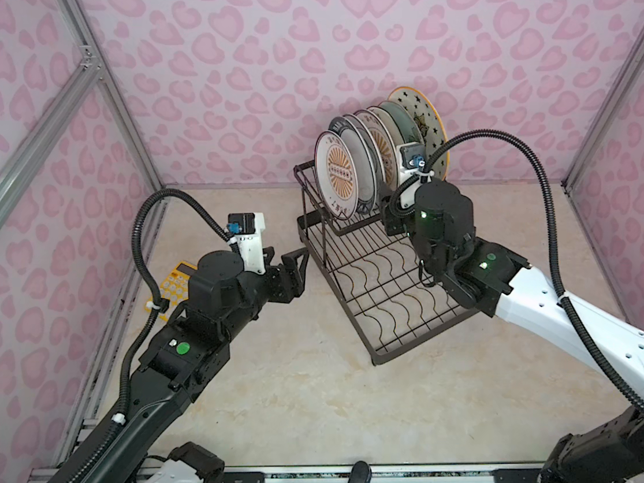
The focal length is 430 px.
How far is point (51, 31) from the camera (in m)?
0.833
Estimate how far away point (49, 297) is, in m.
0.836
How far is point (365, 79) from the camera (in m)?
1.029
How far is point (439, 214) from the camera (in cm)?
52.0
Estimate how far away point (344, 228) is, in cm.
82.1
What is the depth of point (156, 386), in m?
0.487
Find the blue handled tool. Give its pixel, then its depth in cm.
(360, 475), 71.8 cm
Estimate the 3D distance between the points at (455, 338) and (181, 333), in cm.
60.9
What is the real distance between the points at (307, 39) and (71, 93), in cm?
49.1
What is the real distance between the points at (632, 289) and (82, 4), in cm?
136.6
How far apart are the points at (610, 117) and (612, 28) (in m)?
0.222
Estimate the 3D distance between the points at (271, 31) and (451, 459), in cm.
92.9
